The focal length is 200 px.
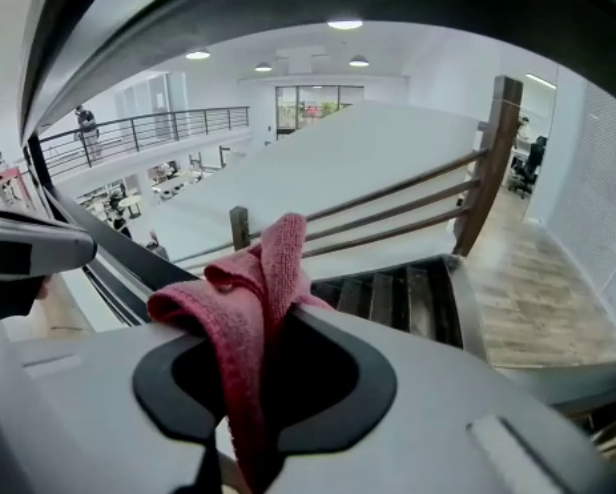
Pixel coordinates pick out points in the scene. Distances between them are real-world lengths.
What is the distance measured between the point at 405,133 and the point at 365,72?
5132mm

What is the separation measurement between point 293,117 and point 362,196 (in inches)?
248.90

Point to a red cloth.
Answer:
(248, 301)

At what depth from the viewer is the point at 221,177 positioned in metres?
1.69

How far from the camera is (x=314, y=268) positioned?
1.84 metres

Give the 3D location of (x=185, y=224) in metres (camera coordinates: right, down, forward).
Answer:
(-1.569, -0.250, 2.272)

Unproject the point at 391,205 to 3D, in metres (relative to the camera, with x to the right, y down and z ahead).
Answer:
(0.575, -0.264, 1.323)

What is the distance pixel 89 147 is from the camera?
7.337 ft

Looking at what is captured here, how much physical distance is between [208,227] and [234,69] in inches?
235.19

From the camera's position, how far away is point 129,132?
9.706 feet

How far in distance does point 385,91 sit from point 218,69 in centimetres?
498.8

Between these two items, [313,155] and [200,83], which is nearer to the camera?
[313,155]

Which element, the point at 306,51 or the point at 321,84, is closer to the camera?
the point at 306,51

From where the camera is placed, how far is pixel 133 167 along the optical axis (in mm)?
2998

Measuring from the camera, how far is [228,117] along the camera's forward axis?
520.1cm

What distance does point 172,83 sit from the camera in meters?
3.51

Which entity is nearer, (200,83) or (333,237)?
(333,237)

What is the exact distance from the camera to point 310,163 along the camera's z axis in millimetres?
1349
